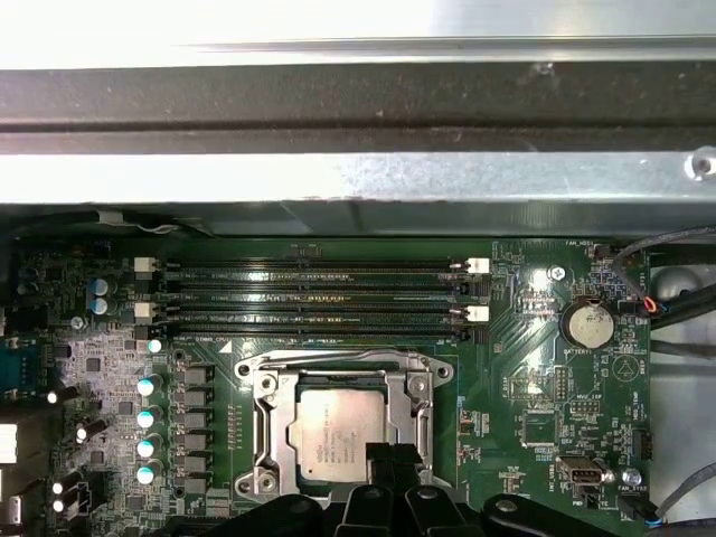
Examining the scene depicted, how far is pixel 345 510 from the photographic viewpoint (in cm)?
10.2

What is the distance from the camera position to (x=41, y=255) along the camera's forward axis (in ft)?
0.708

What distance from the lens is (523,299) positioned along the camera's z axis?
0.207 metres

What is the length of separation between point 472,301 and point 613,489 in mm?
113

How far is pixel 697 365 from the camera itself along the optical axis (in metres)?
0.218

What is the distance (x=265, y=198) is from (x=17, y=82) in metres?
0.038

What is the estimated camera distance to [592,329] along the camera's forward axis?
0.199m

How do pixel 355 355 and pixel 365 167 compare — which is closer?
pixel 365 167

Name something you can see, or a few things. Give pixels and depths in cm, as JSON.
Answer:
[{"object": "coin battery", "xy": [587, 324], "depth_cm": 19.9}, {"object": "cpu cover", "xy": [266, 420], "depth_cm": 20.6}, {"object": "green motherboard", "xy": [526, 386], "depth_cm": 20.6}]

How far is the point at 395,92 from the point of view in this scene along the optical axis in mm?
59

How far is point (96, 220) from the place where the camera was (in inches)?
6.57

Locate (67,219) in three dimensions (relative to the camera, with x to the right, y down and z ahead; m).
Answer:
(-0.105, -0.020, 0.160)

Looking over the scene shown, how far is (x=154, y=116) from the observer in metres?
0.060

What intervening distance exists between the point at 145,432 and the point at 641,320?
0.793 feet

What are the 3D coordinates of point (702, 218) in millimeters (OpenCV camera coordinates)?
(119, -19, 150)

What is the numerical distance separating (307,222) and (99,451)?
155 millimetres

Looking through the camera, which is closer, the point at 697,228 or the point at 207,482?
the point at 697,228
